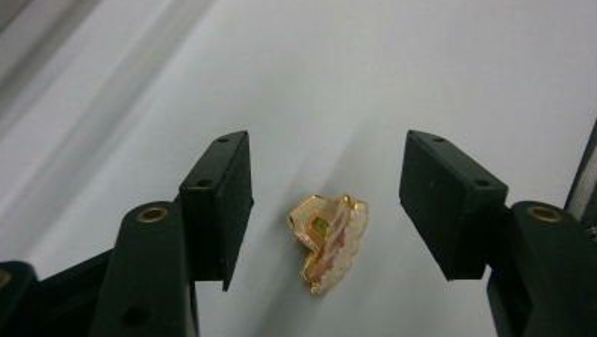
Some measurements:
<question>Is pixel [413, 173] or is pixel [585, 105] the farther one from the camera?</question>
<answer>pixel [585, 105]</answer>
<question>How far into the scene is pixel [454, 312], counting from the camera? No need to be exact.</question>
<answer>approx. 12 centimeters</answer>
<question>Point to the small brooch, then give the depth in cm.</question>
<answer>[330, 241], 12 centimeters</answer>
